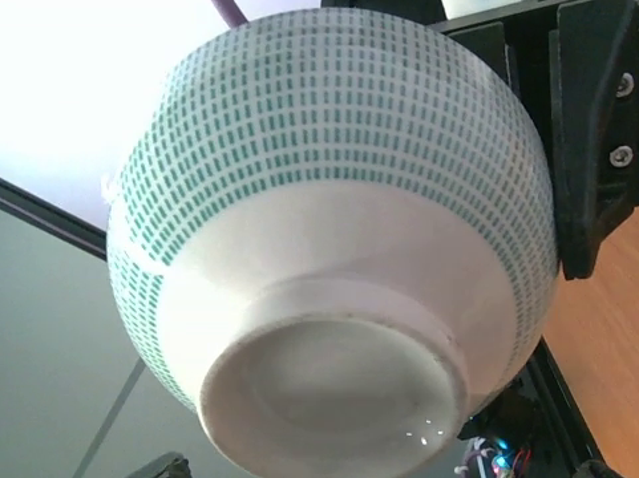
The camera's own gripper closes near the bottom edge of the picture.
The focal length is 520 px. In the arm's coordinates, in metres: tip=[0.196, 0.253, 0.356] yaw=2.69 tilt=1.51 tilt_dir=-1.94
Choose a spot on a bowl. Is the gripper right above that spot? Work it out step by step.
Bowl: at (334, 254)
Spot straight below the gripper: (384, 474)
Error right in the image ≈ 0.024 m, after correcting for the viewing angle (in raw pixels, the point is left of the landing spot)
Error up in the image ≈ 0.016 m
Image right, in the arm's axes = (cos(yaw), sin(yaw)) = (cos(2.69), sin(2.69)) = (-0.900, 0.436)
Image up, in the arm's axes = (-sin(yaw), cos(yaw)) = (-0.436, -0.900)
Move = error right × image right + error up × image up = 0.024 × (-0.900, 0.436) + 0.016 × (-0.436, -0.900) = (-0.029, -0.004) m
Target = tip + move = (0.196, 0.253) + (-0.029, -0.004) = (0.167, 0.249) m
Distance to move = √((-0.029)² + (-0.004)²) = 0.029 m
Lined up (within 0.02 m)? 0.029 ≥ 0.02, so no
